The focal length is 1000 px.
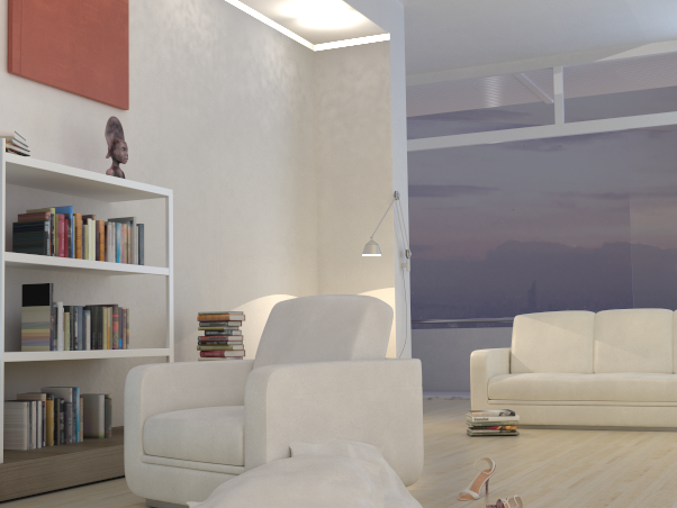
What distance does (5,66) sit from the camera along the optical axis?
5322 millimetres

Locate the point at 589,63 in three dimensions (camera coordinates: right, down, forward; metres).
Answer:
(2.60, -1.97, 10.32)

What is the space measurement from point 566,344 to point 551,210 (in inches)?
329

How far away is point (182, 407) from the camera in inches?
165

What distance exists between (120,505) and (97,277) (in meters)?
2.10

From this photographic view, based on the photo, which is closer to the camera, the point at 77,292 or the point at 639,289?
the point at 77,292

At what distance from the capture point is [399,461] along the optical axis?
3969 millimetres

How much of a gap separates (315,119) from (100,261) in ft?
12.5

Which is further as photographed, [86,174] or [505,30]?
[505,30]

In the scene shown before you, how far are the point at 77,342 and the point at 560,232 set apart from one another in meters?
11.7

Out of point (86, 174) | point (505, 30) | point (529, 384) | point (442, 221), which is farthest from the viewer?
point (442, 221)

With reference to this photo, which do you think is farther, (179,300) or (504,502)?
(179,300)

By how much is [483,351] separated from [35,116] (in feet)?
11.9

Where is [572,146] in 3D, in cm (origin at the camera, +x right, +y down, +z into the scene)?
(375, -171, 1591)

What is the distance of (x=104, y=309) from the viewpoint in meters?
5.34

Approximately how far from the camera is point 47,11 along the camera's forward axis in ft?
18.4

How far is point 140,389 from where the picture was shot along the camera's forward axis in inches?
160

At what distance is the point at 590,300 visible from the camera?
1575 cm

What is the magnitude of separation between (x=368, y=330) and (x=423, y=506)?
0.73m

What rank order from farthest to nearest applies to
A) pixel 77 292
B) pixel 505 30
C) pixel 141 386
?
1. pixel 505 30
2. pixel 77 292
3. pixel 141 386

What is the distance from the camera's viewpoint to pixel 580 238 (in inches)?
622

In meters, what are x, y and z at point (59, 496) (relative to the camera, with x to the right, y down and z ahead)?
(-1.22, 1.06, 4.36)

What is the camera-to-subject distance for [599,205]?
15.9 meters
